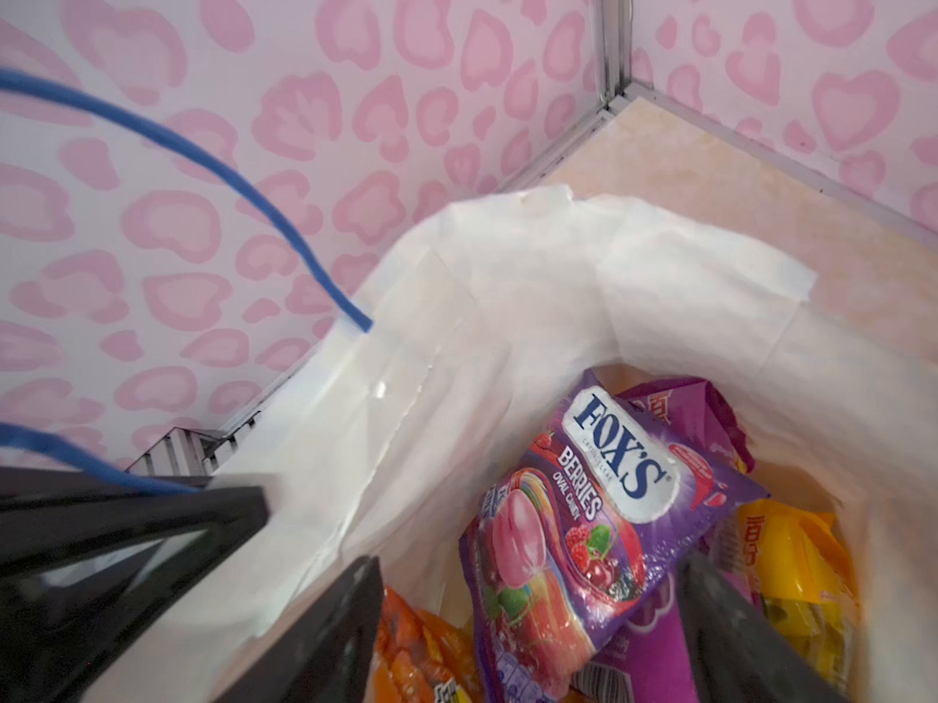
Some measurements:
<question>Going left to right through the image, is the purple candy packet at (616, 491) the first of the yellow packet at (795, 560) and the purple candy packet at (616, 491) you would count?
1: no
2: yes</question>
<answer>2</answer>
<question>Sweeping your eyes right to left across the picture, which one do you see second, the purple candy packet at (616, 491) or the yellow packet at (795, 560)?
1: the purple candy packet
2: the yellow packet</question>
<answer>1</answer>
